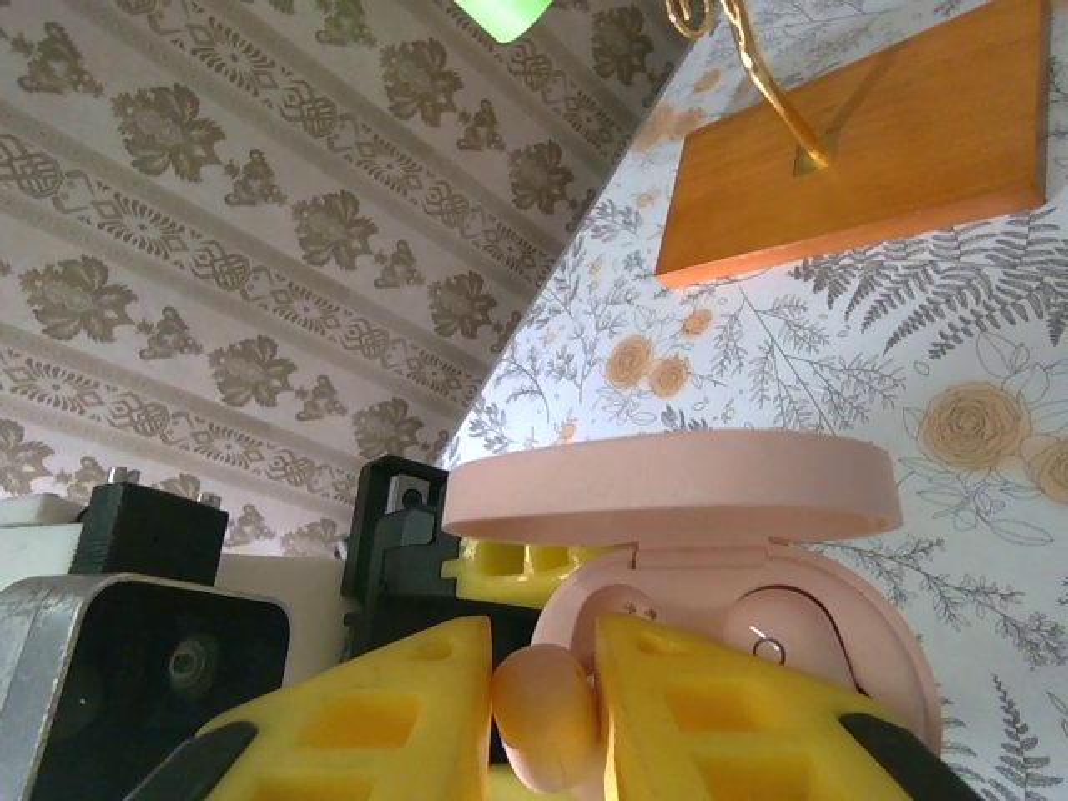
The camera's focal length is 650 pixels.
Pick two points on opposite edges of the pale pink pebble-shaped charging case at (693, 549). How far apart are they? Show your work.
True size: about 5.9 cm
Endpoints: (445, 494), (880, 592)
Size in pixels = sqrt((880 - 445)^2 + (592 - 494)^2) = 446 px
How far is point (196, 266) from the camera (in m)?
0.508
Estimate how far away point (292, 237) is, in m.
0.535
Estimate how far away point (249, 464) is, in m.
0.588
